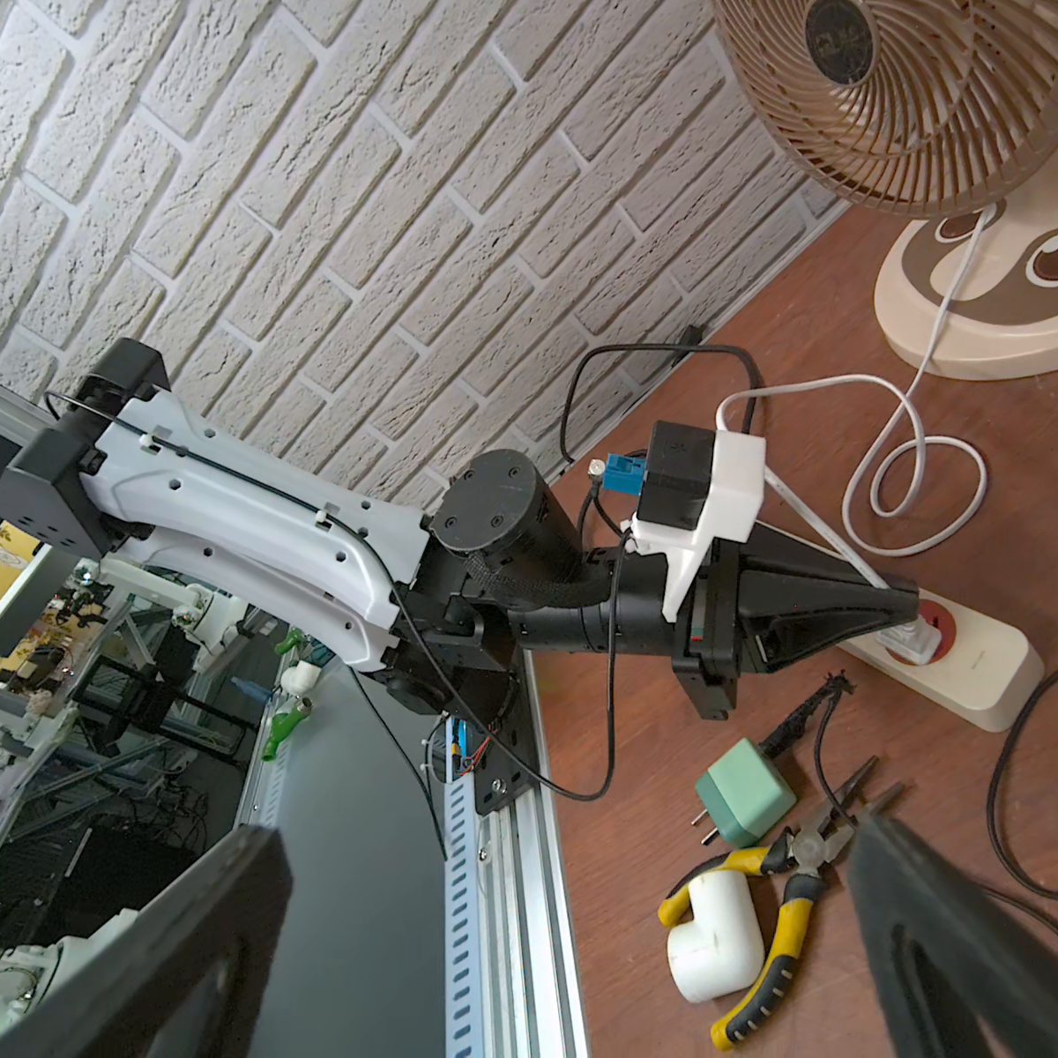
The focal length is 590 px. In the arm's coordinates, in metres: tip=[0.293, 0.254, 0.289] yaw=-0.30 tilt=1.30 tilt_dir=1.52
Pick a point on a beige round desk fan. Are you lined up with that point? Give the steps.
Beige round desk fan: at (938, 104)
Where the gripper would land if it went straight down: (1031, 1015)
Offset right in the picture ≈ 0.147 m (measured parallel to the ground, though from here the point appears left of the landing spot)
Offset up in the picture ≈ 0.327 m
Picture right, in the arm's axes = (cos(yaw), sin(yaw)) = (cos(-0.30), sin(-0.30)) = (0.955, -0.296)
Picture up, in the arm's axes = (-sin(yaw), cos(yaw)) = (0.296, 0.955)
Move = offset right × picture right + offset up × picture up = 0.147 × (0.955, -0.296) + 0.327 × (0.296, 0.955) = (0.237, 0.269) m
New position = tip + move = (0.293, 0.254) + (0.237, 0.269) = (0.530, 0.523) m
Length of the move = √(0.237² + 0.269²) = 0.359 m
Lined up (within 0.02 m)? 0.359 ≥ 0.02, so no
